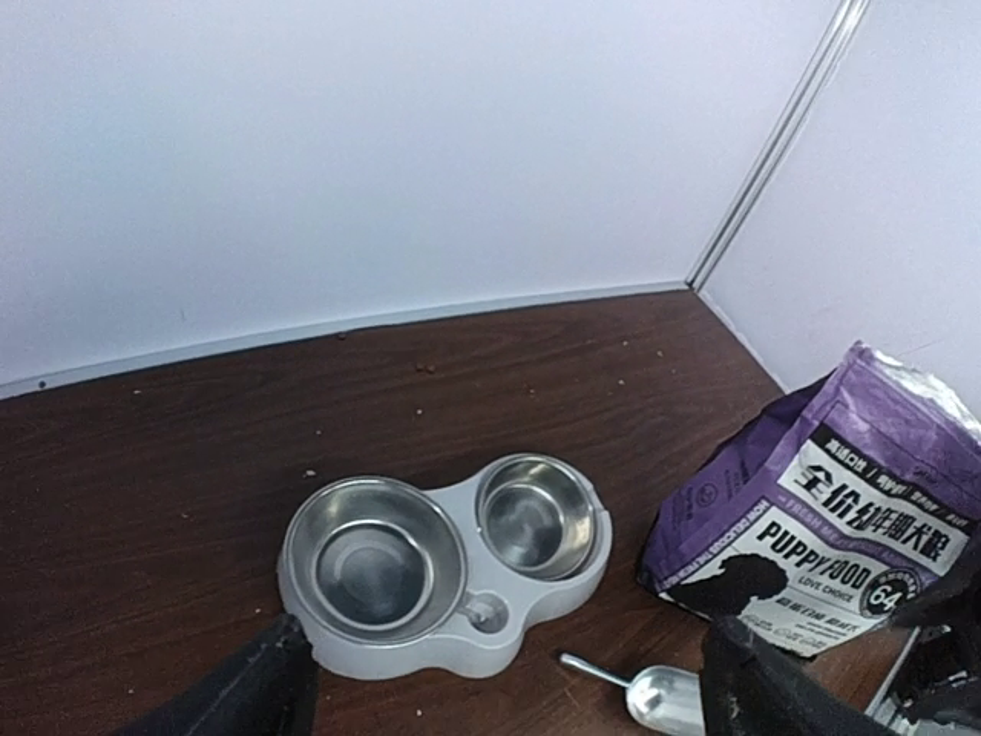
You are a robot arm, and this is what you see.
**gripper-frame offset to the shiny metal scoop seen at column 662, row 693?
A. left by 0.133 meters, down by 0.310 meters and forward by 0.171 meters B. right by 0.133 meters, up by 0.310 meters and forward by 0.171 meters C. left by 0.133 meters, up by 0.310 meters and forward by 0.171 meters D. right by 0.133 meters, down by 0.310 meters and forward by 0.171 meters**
D.

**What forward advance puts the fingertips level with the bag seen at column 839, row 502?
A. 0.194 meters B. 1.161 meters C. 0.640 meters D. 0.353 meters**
A.

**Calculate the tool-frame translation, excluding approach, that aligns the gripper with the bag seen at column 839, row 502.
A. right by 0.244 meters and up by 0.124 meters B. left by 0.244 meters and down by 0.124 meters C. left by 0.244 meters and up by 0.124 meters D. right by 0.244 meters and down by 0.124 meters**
D.

